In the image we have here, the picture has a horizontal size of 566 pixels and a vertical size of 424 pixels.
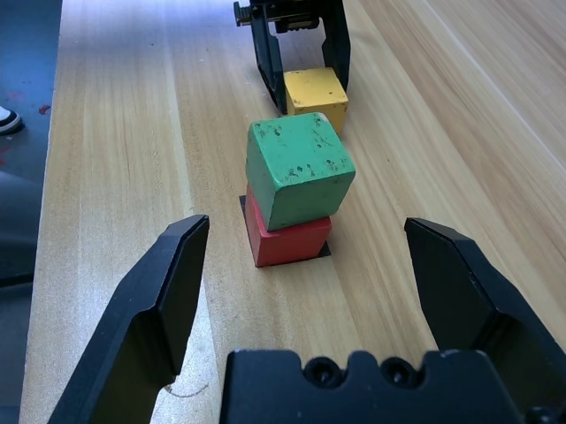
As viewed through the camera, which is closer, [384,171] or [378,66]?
[384,171]

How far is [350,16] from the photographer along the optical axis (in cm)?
38.1

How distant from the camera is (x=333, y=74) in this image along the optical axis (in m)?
0.264

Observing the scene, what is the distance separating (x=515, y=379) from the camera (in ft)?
0.251

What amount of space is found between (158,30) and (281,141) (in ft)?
0.796

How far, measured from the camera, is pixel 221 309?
0.197 metres

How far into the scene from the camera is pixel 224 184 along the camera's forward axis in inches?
9.60

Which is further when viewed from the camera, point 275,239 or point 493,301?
point 275,239

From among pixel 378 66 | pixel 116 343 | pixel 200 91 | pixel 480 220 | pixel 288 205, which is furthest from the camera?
pixel 378 66

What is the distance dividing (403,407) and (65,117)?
28.9 centimetres

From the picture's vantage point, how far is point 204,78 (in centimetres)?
30.0

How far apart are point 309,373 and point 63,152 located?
24.7cm

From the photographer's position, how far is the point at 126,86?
0.283 metres

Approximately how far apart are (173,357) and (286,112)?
0.211m

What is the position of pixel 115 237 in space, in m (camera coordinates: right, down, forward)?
(-0.099, 0.015, 0.212)

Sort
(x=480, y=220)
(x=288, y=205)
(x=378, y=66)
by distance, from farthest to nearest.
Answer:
1. (x=378, y=66)
2. (x=480, y=220)
3. (x=288, y=205)

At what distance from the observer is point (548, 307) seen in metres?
0.223

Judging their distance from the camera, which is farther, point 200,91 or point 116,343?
point 200,91

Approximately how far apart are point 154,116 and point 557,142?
1.158ft

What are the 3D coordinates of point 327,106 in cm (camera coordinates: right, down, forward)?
(3.6, -7.6, 25.0)

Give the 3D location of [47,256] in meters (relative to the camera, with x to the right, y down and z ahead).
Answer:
(-0.133, 0.026, 0.199)

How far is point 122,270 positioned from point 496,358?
185 millimetres

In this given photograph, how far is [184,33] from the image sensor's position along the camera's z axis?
1.082 feet
